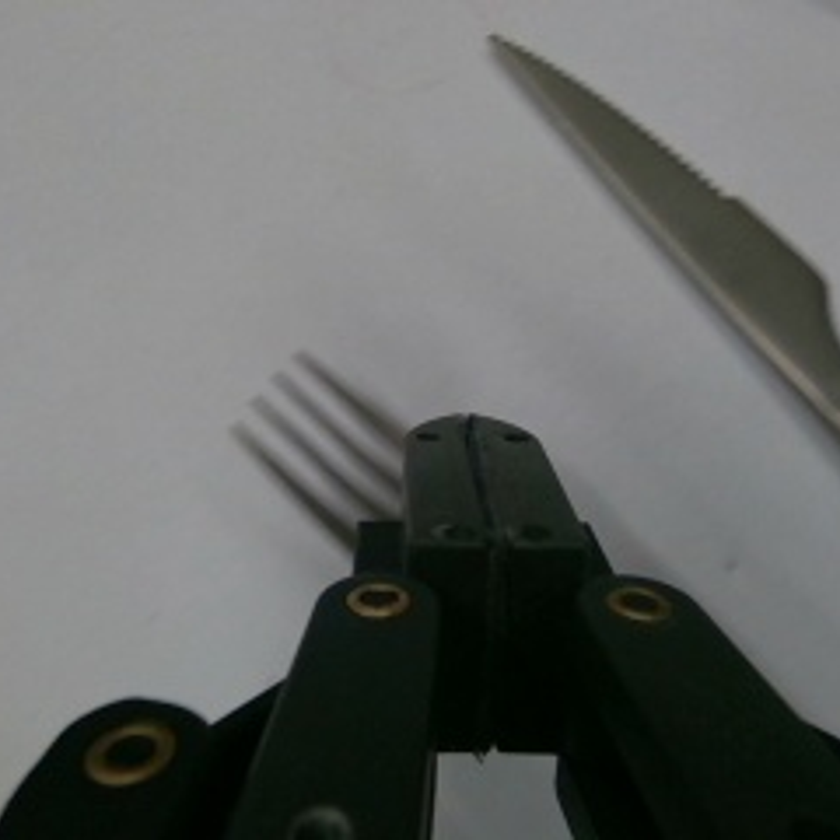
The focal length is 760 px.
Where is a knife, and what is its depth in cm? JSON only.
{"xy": [747, 271], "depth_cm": 14.7}
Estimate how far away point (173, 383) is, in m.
0.153
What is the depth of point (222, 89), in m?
0.191
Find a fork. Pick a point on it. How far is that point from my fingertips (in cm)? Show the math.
Where the fingertips would meet: pixel (447, 464), depth ≈ 11.2 cm
Fork: pixel (355, 463), depth ≈ 14.0 cm
Forward = object depth − fingertip depth = 14.0 − 11.2 = 2.8 cm
Right of the fingertips ≈ -1.5 cm
Down from the fingertips ≈ 0.2 cm
Distance = √(forward² + right² + down²) = √(2.8² + (-1.5)² + 0.2²) = 3.2 cm
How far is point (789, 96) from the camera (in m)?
0.166
